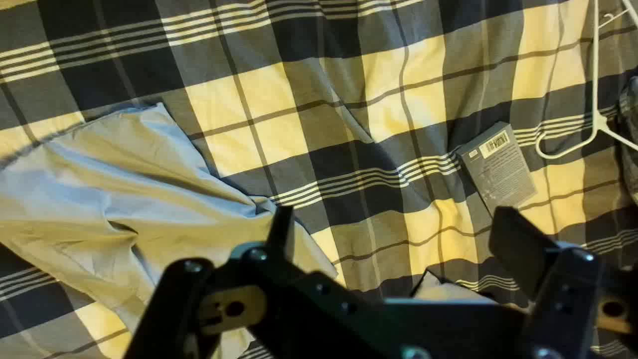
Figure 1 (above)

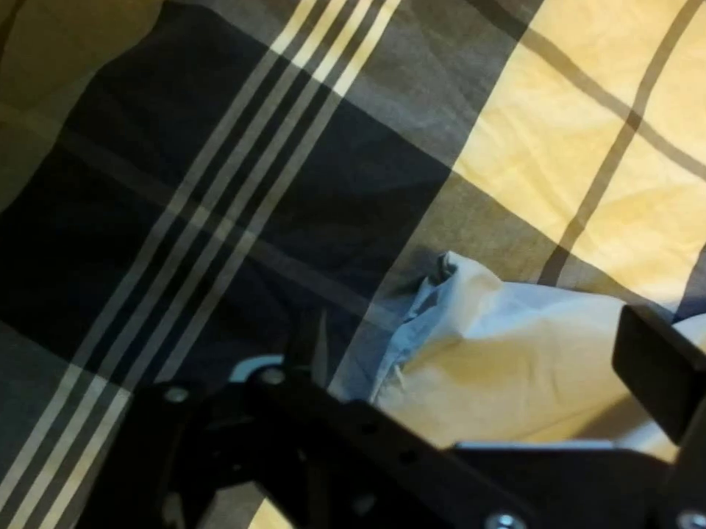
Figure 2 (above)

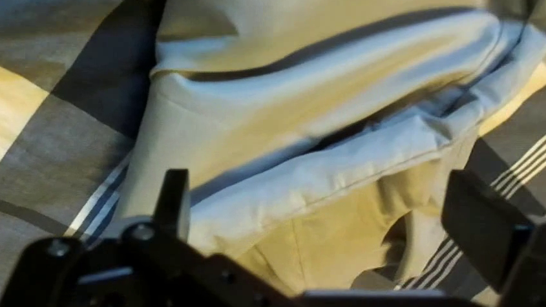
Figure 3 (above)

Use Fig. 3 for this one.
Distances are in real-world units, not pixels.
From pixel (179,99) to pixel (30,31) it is 3.4 in.
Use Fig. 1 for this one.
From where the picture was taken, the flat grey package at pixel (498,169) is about 27.8 in away.
